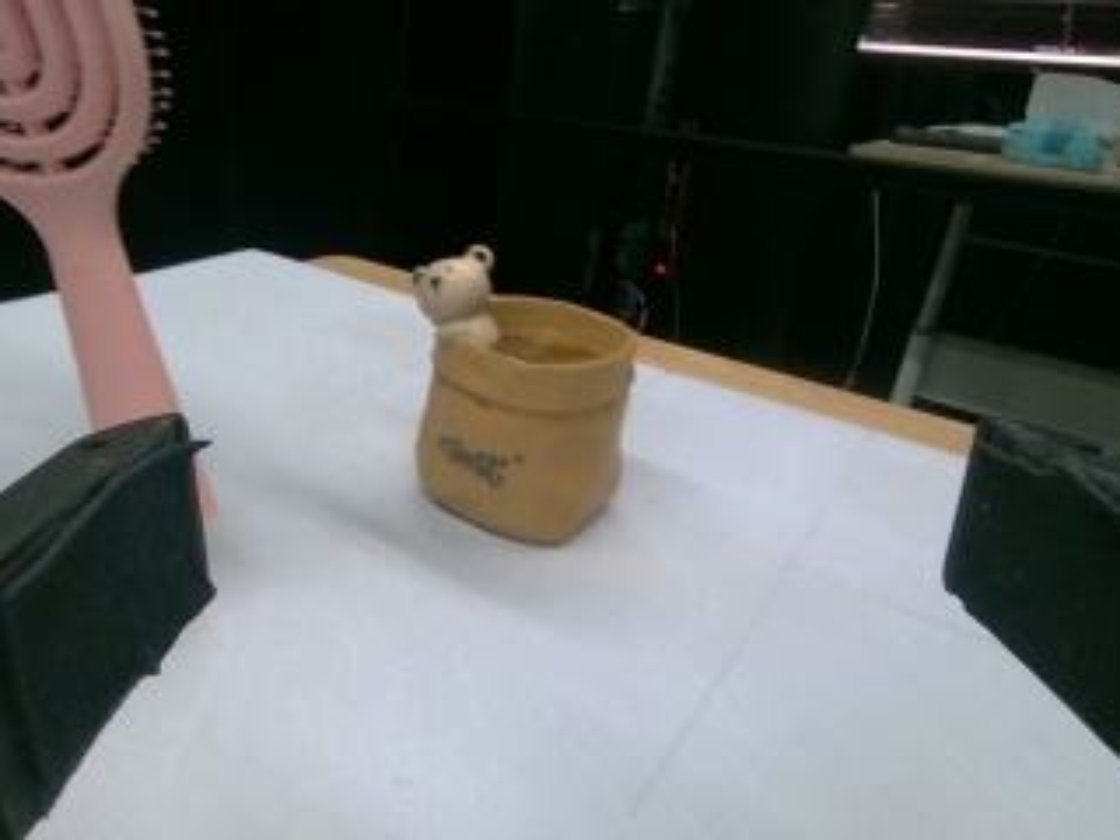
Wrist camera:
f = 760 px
How wide must the gripper open to fit around the small tan pouch-shaped holder near (x=530, y=393), in cm?
about 7.4 cm

What's the distance from my viewpoint to the small tan pouch-shaped holder near (x=530, y=393), in cm?
about 26.7 cm

